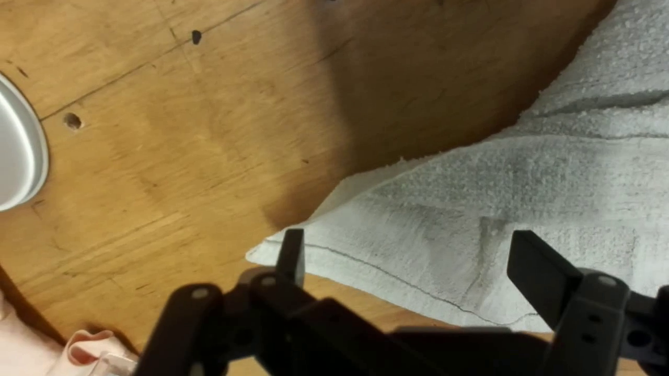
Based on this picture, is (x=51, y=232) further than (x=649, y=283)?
Yes

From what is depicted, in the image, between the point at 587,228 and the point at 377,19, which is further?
the point at 587,228

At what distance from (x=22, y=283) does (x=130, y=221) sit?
0.355 feet

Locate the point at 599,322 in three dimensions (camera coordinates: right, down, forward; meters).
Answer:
(0.061, 0.031, 0.090)

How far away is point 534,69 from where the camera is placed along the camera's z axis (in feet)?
0.570

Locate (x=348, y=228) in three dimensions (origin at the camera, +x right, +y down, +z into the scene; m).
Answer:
(0.006, 0.021, 0.202)

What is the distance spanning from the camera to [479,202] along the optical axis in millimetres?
176

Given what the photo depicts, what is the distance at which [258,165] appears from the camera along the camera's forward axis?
209mm

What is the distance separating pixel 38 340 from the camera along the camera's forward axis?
268mm

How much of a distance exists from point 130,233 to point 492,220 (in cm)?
21.2

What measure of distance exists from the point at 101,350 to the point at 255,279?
22.0 centimetres

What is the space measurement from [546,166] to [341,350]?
5.11 inches

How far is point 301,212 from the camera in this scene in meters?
0.216

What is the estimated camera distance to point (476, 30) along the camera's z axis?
0.171 m

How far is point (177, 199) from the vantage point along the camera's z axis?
8.83 inches

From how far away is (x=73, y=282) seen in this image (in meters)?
0.260

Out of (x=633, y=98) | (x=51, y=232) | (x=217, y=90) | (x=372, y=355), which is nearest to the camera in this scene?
(x=372, y=355)

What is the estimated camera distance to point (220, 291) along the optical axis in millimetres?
109

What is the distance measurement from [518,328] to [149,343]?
20.6 centimetres

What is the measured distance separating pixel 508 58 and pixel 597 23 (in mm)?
37

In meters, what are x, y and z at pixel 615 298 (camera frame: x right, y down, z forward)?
(0.078, 0.030, 0.107)

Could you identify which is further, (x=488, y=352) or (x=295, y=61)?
(x=295, y=61)

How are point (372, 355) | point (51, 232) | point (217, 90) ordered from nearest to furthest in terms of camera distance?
1. point (372, 355)
2. point (217, 90)
3. point (51, 232)
